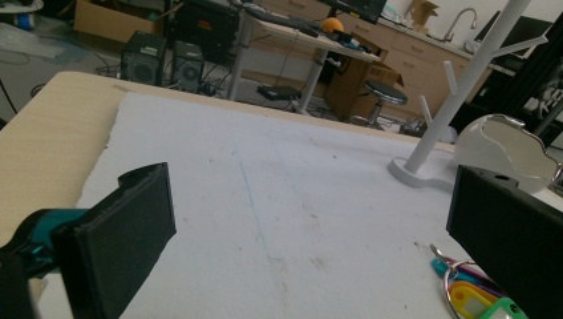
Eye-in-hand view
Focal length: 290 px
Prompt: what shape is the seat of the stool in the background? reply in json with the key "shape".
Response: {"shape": "round"}

Prompt: Which is closest to the camera between the surface at (120, 202) and the surface at (124, 117)?
Response: surface at (120, 202)

Prompt: Quick sanity check: the tags at (473, 297) more than 100mm out from the camera?
Response: Yes.

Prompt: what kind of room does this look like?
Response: it looks like a lab or workshop with cabinets, a sink tap and electronics around.

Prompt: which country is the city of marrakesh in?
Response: morocco

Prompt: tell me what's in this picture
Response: two black gripper fingers reach over a table with a white covering, with a white branched stand and some colorful key tags on the right and a cluttered room behind.

